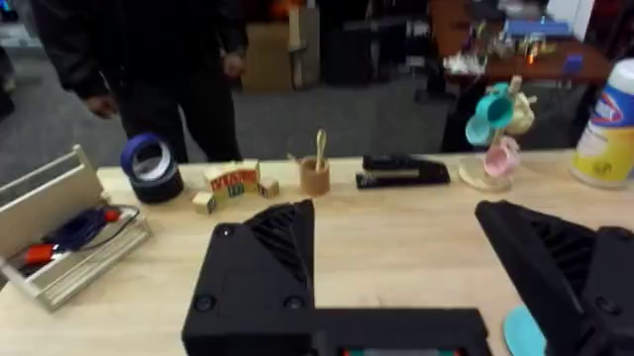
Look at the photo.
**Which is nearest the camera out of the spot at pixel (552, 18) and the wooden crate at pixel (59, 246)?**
The wooden crate at pixel (59, 246).

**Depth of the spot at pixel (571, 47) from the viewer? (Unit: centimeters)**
162.3 cm.

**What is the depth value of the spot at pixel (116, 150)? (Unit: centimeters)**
266.1 cm.

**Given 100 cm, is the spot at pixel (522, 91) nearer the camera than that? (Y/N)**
N.

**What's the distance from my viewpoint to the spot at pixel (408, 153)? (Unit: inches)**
93.7 in.

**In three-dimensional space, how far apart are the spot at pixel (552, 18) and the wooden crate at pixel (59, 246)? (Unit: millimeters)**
2352 mm.

